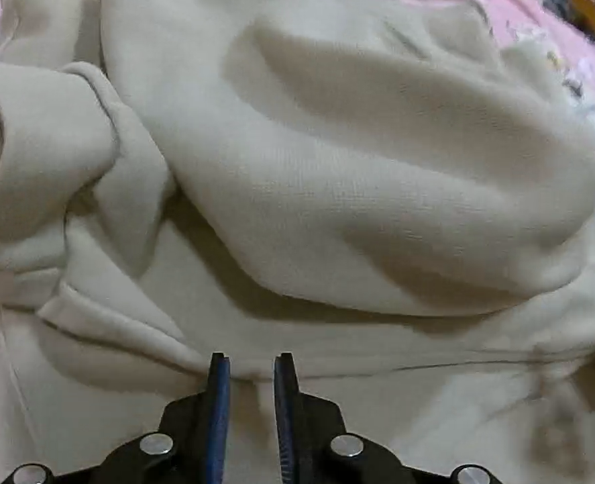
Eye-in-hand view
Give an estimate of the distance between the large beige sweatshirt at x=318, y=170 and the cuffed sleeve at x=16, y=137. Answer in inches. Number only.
3.5
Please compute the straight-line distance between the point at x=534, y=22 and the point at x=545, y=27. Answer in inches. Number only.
1.3
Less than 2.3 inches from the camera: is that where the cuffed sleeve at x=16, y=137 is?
no
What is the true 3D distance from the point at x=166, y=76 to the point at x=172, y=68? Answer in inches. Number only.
0.2
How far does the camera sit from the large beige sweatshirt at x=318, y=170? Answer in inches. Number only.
5.0
